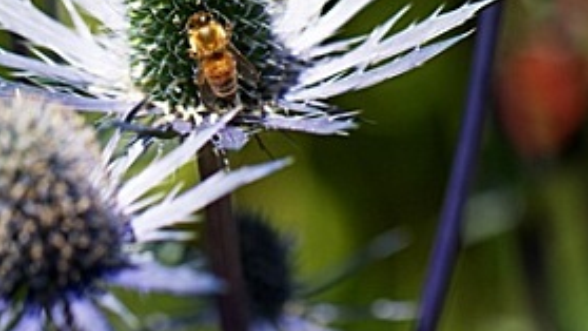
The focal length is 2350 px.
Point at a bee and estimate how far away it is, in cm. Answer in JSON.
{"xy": [213, 57], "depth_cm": 30.6}
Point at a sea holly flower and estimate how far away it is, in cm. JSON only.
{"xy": [211, 20], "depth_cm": 31.1}
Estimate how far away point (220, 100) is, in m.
0.309
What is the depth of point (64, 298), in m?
0.287
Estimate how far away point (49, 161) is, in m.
0.294
